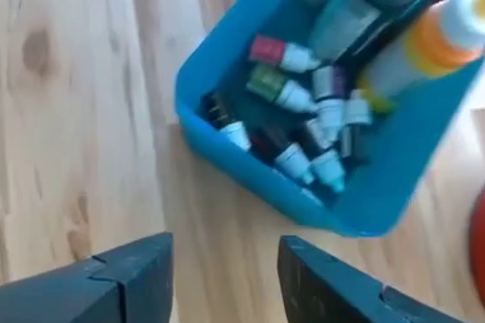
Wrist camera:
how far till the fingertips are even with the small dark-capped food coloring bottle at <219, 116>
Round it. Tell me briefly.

Around 15 centimeters forward.

